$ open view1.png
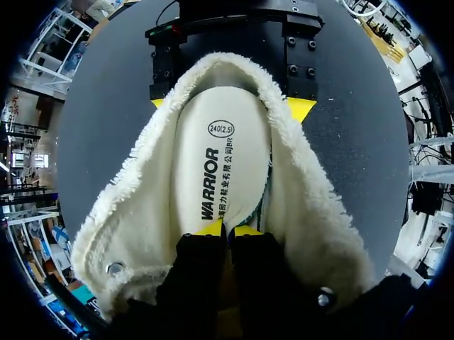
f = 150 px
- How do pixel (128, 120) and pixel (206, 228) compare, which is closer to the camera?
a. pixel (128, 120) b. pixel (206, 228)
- b
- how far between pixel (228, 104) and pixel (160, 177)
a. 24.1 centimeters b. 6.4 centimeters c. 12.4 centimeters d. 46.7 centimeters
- b
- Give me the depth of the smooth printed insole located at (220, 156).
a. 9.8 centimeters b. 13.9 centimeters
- a
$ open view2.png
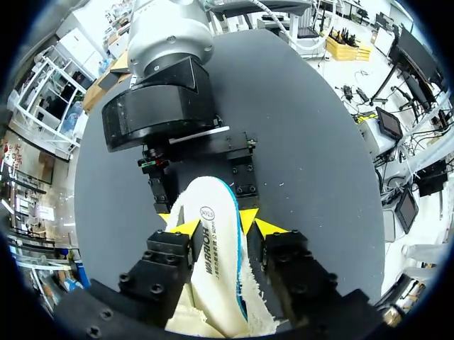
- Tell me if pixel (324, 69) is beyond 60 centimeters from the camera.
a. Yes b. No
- a
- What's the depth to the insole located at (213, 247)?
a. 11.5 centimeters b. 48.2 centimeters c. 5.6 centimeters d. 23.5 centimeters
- a
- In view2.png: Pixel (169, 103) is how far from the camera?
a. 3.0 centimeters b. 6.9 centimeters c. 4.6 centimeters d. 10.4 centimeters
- b
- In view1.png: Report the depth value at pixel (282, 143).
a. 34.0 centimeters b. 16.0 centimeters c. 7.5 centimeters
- c
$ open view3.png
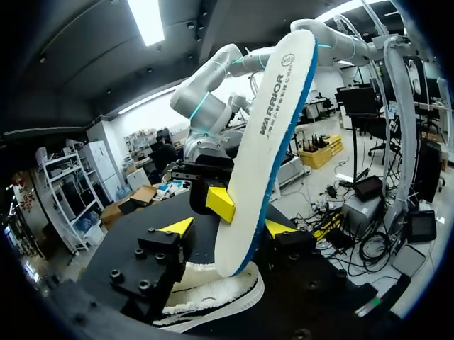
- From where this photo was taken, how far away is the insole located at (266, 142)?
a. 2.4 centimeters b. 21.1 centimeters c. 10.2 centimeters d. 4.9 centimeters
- c
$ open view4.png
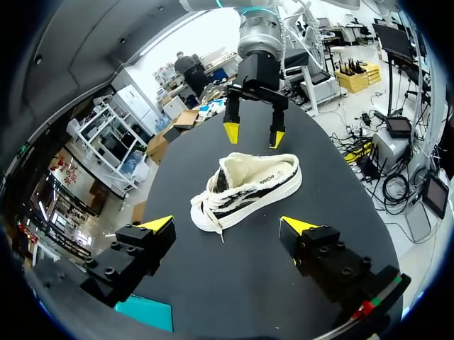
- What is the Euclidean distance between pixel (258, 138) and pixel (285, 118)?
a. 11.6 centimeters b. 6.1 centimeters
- a
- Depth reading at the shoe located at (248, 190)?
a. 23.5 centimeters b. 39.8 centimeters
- a
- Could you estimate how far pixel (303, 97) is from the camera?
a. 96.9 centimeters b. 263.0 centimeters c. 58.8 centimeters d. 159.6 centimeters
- d
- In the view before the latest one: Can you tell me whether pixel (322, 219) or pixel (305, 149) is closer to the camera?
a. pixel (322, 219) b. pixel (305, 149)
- a
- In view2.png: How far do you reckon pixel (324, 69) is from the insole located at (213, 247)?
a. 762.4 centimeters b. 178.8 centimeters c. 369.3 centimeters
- b
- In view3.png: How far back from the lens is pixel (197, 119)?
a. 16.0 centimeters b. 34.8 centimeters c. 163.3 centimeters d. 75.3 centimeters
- b
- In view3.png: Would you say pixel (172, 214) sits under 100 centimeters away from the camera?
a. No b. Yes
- b
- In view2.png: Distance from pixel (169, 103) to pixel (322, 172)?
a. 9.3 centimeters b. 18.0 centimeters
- b
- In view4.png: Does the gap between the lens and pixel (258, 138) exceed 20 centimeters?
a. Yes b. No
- a
